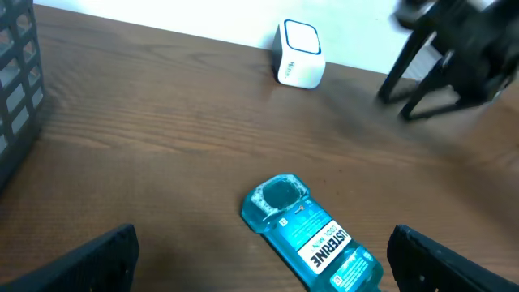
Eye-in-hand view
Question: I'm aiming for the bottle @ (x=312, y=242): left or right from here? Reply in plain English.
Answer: The bottle @ (x=312, y=242)? right.

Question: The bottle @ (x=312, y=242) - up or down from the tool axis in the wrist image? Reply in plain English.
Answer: Down.

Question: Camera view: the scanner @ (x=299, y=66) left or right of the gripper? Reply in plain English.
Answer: Right.

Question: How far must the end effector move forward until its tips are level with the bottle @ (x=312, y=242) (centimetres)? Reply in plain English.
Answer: I'd say 10.3 cm.

